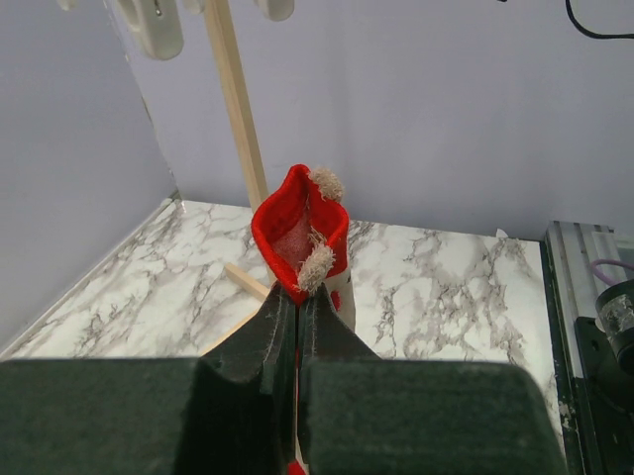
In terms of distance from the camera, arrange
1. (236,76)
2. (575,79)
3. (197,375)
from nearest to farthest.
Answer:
(197,375) < (236,76) < (575,79)

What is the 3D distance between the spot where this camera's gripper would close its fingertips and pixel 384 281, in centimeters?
45.2

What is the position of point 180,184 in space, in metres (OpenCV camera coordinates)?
(-0.312, -0.129, 0.866)

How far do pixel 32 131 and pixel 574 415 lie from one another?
0.785m

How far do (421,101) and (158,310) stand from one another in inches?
19.96

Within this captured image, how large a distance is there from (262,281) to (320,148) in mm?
259

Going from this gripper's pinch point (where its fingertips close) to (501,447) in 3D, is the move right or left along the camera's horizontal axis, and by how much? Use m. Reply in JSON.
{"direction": "right", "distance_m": 0.021}

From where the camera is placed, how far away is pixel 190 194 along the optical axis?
878 mm

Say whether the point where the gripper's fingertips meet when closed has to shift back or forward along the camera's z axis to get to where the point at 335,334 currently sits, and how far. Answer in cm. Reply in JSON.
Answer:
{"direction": "back", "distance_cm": 5.8}

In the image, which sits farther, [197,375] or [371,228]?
[371,228]

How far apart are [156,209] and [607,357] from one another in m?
0.793

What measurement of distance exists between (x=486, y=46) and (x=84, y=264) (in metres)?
0.718

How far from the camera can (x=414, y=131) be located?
615 millimetres

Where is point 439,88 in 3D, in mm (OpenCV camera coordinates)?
(173, -224, 562)

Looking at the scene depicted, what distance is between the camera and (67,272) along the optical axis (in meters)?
0.644

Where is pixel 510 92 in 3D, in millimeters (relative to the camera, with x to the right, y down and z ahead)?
(264, -208, 534)

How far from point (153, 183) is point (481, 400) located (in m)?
0.865

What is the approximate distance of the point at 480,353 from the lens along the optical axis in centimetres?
47.6

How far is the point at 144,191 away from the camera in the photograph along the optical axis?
2.573 ft

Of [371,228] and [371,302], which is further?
[371,228]

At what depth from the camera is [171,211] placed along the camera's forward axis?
80.0 cm

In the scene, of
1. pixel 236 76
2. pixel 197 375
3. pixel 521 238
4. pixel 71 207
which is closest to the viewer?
pixel 197 375

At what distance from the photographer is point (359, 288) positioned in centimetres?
58.1

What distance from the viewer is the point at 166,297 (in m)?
0.606

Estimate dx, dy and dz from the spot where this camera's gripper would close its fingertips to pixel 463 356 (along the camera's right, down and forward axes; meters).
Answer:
(0.182, 0.122, 0.325)

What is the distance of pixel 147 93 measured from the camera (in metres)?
0.737
